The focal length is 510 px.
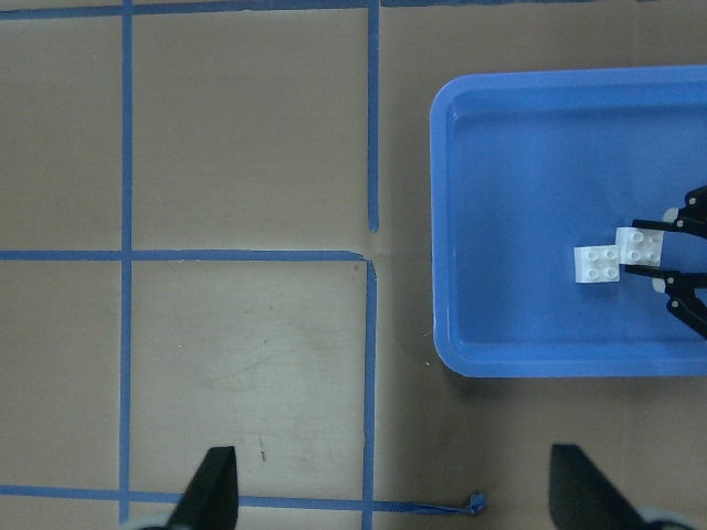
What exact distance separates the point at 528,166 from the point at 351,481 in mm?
345

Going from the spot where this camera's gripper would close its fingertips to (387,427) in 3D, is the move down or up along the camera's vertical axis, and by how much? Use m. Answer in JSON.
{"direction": "down", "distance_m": 0.097}

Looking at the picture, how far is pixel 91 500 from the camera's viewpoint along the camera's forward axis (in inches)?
20.17

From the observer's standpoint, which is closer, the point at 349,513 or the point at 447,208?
the point at 447,208

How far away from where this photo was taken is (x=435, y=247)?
0.455 metres

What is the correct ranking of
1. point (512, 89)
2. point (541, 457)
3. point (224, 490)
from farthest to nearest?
point (541, 457) → point (512, 89) → point (224, 490)

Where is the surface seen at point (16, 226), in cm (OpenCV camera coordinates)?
(-34.1, -4.0, 51.1)

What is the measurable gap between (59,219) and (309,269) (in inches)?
10.08

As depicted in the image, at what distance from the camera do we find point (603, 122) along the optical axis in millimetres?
471

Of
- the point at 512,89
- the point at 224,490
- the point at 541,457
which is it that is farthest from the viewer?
the point at 541,457

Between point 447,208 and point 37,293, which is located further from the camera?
point 37,293

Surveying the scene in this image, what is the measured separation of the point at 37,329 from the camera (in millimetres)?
512

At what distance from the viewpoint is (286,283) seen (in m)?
0.496

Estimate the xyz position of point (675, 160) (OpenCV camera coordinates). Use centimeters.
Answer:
(29.3, -9.8, 46.9)

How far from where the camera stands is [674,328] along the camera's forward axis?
0.474m

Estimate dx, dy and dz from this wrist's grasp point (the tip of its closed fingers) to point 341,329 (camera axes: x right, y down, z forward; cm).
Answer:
(-2.6, 0.3, 33.4)

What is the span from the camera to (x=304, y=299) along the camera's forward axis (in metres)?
0.495

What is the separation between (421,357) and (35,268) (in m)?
0.392

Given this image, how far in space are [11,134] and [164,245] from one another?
192 mm

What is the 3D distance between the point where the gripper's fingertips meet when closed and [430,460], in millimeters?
360

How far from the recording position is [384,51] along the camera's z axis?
48.5 centimetres

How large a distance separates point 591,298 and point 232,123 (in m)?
0.379

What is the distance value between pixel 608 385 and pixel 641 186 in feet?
0.618

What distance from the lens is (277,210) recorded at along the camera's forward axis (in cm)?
49.5

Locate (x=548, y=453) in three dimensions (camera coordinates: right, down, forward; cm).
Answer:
(18.2, 17.6, 48.4)

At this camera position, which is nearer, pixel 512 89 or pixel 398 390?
pixel 512 89

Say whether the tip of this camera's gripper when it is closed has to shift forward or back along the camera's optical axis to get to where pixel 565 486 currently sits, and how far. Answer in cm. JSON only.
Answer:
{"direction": "back", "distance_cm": 2.6}
